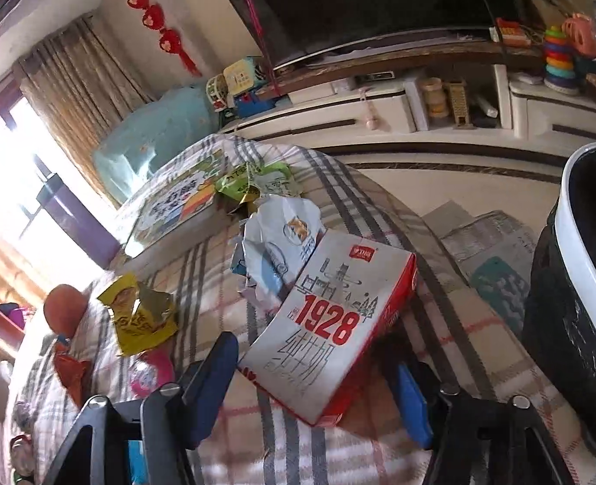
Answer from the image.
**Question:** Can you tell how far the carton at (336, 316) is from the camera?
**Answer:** 0.107 m

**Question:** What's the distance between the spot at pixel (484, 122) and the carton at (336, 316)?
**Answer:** 1.106 m

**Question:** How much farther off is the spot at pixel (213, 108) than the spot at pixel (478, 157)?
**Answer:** 0.648 m

